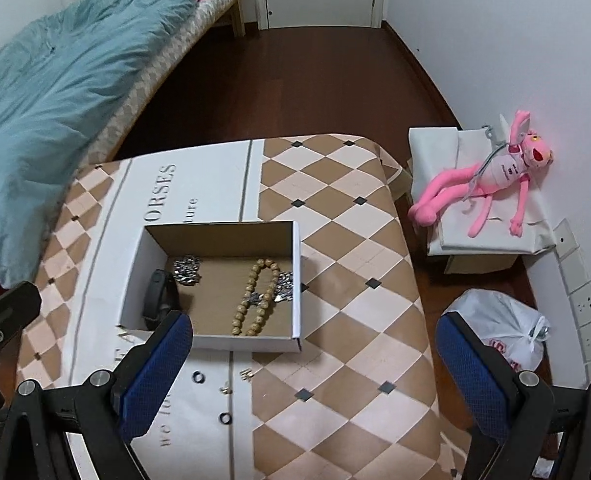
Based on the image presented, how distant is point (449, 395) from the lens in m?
0.62

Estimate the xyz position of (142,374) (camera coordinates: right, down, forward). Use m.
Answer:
(-0.044, 0.039, 0.072)

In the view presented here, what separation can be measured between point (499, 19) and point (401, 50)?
3.564 ft

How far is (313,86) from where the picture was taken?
4.386 feet

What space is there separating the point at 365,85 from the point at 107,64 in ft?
3.89

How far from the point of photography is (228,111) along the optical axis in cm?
126.3

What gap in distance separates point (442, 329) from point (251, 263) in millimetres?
276

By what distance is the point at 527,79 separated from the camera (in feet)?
1.81

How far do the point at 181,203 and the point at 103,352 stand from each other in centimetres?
23.4

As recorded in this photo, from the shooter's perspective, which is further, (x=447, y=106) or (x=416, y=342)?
(x=447, y=106)

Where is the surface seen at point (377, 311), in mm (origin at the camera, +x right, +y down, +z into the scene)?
(88, 78, 313)

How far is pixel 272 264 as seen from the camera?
34.2cm

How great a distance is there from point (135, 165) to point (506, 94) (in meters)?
0.99

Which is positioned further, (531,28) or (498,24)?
(498,24)

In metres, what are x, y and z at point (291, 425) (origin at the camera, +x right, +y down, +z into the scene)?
(-0.006, 0.182, 0.257)

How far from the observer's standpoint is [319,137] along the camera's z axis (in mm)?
468

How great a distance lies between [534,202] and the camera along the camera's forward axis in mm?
594

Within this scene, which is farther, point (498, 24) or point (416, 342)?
point (498, 24)

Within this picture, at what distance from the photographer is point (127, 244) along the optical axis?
0.38 metres

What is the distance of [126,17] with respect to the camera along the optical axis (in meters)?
0.76

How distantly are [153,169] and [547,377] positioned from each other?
1.02 meters

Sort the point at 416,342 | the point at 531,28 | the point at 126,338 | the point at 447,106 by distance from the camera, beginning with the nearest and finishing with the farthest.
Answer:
the point at 416,342 < the point at 126,338 < the point at 531,28 < the point at 447,106

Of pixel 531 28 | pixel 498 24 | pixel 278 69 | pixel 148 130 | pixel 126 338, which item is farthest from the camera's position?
pixel 278 69
